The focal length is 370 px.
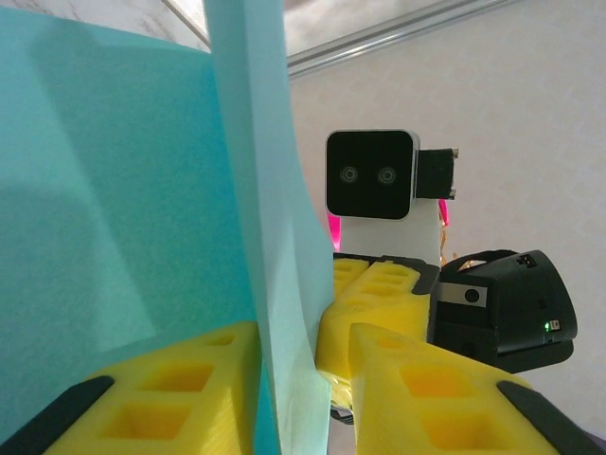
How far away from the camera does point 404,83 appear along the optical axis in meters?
0.725

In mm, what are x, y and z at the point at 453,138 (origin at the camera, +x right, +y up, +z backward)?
(285, 164, -696)

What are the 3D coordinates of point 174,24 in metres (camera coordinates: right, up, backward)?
(-0.185, 0.294, -0.535)

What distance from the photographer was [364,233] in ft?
0.610

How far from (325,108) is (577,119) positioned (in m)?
0.453

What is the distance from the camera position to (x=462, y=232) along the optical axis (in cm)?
68.5

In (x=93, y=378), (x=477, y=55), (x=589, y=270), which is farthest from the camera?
(x=477, y=55)

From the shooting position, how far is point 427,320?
109mm

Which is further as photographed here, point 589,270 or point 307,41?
point 307,41

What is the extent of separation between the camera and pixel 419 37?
717 mm

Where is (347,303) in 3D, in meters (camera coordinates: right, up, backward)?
(0.013, -0.022, -0.106)

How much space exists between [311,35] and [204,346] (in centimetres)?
74.1

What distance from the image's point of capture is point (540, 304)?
0.207m

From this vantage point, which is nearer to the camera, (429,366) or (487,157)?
(429,366)

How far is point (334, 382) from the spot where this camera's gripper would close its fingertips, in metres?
0.015

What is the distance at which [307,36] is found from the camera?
70.5 cm

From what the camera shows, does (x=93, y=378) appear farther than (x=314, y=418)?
No

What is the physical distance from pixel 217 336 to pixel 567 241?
730 millimetres

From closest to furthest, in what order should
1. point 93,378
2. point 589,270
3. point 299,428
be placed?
point 93,378 → point 299,428 → point 589,270

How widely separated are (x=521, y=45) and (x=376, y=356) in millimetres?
787

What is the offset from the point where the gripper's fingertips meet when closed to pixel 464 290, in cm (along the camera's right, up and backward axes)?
(7.1, 0.1, -6.8)

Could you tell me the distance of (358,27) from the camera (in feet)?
2.324

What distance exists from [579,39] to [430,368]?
0.808m

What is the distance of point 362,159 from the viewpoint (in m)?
0.173

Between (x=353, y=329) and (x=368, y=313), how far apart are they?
0.057ft

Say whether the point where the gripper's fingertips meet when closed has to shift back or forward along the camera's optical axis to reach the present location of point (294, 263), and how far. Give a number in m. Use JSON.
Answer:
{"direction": "back", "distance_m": 0.018}

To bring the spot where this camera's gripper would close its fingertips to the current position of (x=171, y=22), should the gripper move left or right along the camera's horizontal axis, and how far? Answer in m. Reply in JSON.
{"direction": "left", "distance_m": 0.187}
